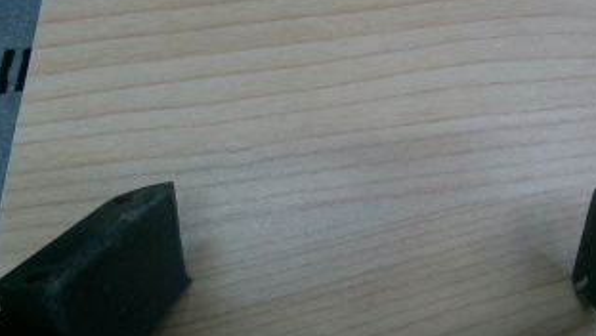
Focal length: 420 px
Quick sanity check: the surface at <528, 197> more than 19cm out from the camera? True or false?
false
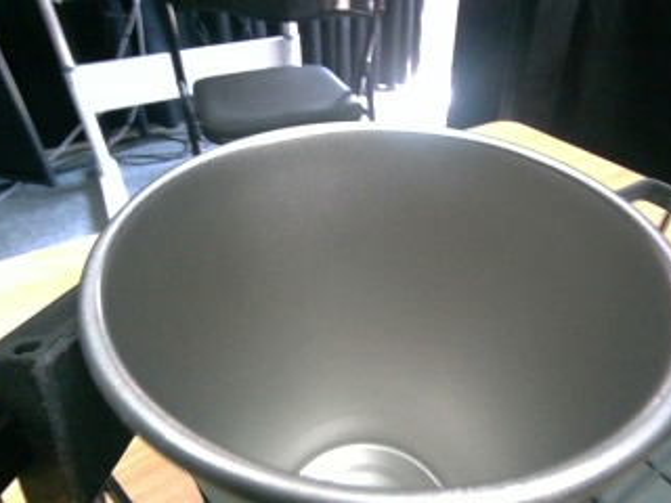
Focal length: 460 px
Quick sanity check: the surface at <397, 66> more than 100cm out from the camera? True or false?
true
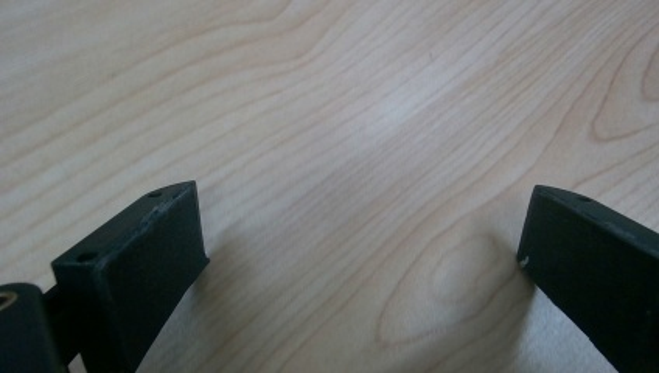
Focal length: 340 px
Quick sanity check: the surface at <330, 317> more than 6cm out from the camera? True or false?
true
